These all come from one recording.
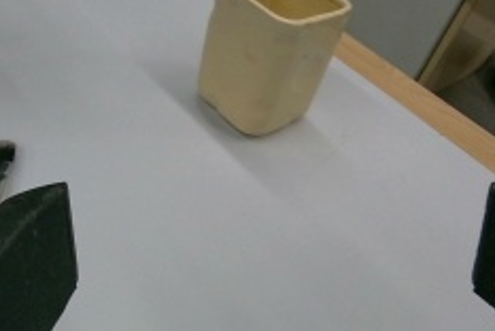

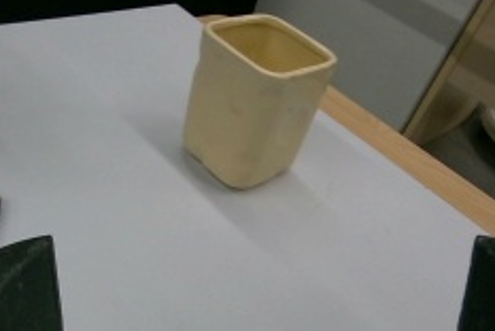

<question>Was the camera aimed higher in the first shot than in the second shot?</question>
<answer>no</answer>
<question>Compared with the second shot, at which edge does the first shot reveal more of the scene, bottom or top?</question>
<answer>bottom</answer>
